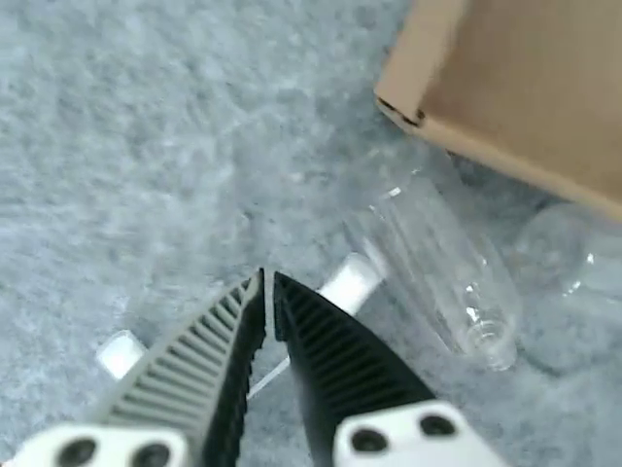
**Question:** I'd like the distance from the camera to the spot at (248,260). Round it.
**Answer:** It's about 19 cm away.

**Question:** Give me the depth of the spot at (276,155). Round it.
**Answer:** The camera is 18 cm from the spot at (276,155).

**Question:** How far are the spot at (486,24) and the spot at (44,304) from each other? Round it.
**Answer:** The distance is about 22 cm.

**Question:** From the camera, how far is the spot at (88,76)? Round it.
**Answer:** Roughly 17 cm from the viewpoint.

